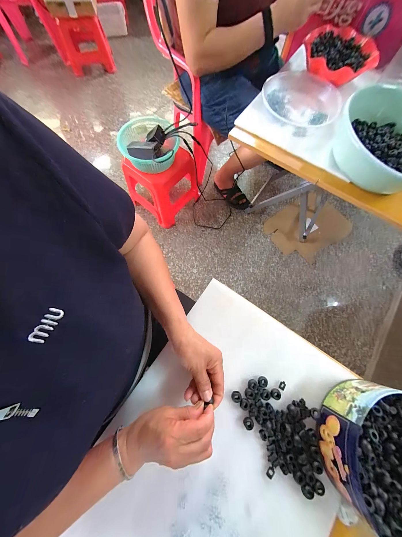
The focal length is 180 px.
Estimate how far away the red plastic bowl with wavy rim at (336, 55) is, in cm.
61.9
